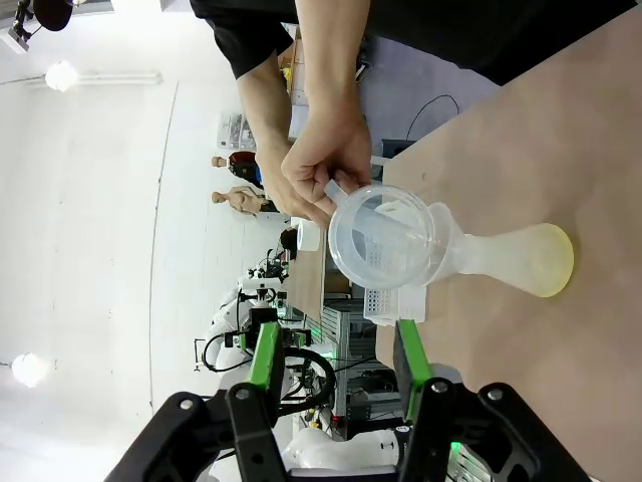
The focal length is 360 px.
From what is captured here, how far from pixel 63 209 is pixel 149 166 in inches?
56.27

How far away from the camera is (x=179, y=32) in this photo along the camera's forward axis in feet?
12.602

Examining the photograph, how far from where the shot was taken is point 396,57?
296.4cm

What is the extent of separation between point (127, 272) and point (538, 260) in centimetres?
501.7

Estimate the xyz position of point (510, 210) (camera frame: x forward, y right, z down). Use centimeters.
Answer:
(54.7, 30.9, -6.3)

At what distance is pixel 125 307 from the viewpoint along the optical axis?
4437 millimetres

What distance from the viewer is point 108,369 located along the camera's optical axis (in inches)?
169.12

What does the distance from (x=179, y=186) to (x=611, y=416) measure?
5.098 metres

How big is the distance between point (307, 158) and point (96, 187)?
16.725 feet

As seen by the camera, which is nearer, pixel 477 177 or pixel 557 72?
pixel 557 72

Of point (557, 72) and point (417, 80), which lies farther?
point (417, 80)

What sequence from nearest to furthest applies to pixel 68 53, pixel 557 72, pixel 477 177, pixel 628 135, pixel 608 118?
pixel 628 135 < pixel 608 118 < pixel 557 72 < pixel 477 177 < pixel 68 53

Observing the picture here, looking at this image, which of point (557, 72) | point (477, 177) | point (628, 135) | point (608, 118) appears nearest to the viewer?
point (628, 135)

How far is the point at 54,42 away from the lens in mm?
3367

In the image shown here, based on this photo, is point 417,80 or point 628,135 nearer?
point 628,135

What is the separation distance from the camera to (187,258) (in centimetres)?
473.2

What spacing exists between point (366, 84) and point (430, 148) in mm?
3289

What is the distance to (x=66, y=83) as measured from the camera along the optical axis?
8.997 feet

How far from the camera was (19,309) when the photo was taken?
385.7cm

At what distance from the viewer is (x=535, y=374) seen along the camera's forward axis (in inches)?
17.77

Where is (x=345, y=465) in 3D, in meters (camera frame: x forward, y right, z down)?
(0.702, 0.048, 0.477)

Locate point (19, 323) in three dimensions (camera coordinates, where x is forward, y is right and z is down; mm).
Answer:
(3840, -4395, 1087)

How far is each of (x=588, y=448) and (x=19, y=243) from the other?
19.415 ft
